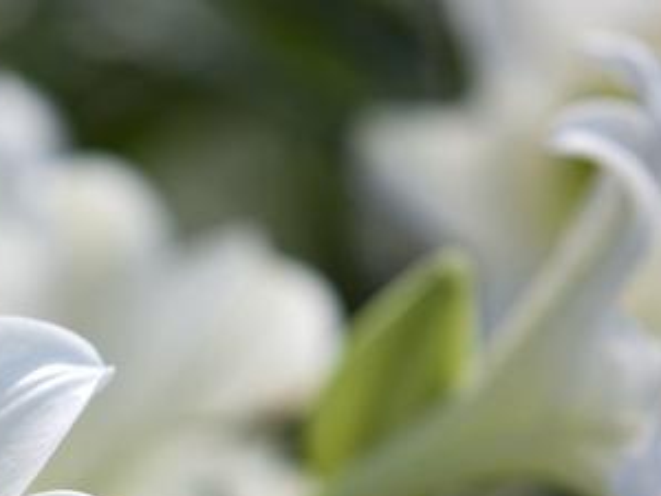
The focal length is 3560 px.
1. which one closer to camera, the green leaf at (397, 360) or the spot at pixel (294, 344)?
The green leaf at (397, 360), by the look of it.
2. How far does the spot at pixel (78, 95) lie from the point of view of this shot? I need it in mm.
It's roughly 1428 millimetres from the lens.
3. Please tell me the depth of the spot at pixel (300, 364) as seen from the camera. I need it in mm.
Approximately 1173 millimetres.
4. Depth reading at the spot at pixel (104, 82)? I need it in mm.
It's about 1427 millimetres away.
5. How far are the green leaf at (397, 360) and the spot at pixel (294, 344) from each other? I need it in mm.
I get 205 millimetres.
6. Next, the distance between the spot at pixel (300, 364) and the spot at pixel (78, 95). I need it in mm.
Estimated: 290 millimetres.
